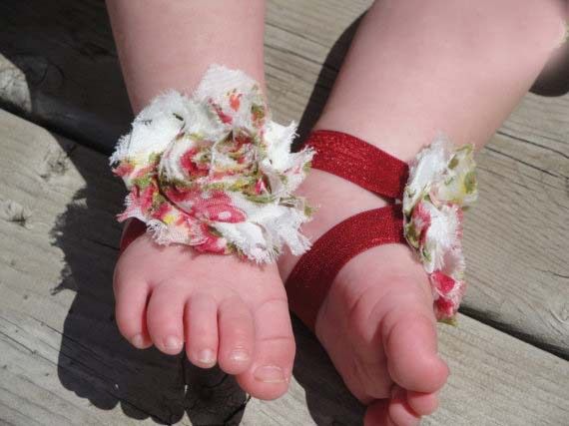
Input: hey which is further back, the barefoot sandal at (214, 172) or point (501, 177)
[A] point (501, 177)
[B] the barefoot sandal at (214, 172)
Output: A
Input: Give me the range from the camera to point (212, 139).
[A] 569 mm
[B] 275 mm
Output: B
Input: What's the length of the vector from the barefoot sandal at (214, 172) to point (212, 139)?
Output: 10 mm
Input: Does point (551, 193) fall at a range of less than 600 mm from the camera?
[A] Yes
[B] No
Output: A
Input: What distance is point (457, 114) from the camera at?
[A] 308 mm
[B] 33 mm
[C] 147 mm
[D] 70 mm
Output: A
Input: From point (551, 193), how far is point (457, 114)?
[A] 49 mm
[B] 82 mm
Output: A
